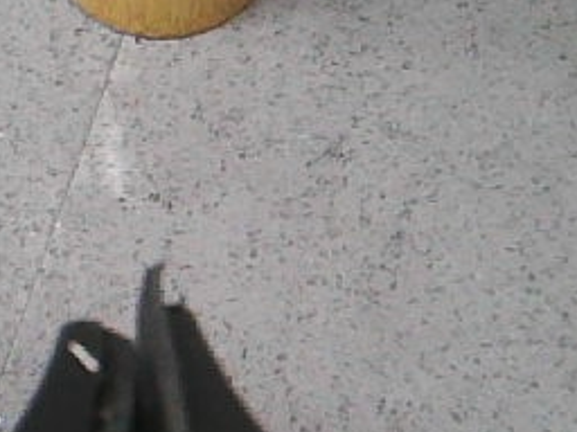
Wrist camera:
Between the spot at pixel (451, 273) and the spot at pixel (544, 7), what's closest to the camera?
Answer:
The spot at pixel (451, 273)
How far is the spot at pixel (226, 5) from where the picture was taken?
Answer:
399 mm
Does the spot at pixel (321, 401) sit beyond the 200 mm mark from the camera? Reply YES or NO.
Answer:
YES
The spot at pixel (179, 363) — depth?
Answer:
101 mm
How much distance lies between the spot at pixel (212, 208) and the spot at pixel (179, 363), point to point?
Answer:
270 mm
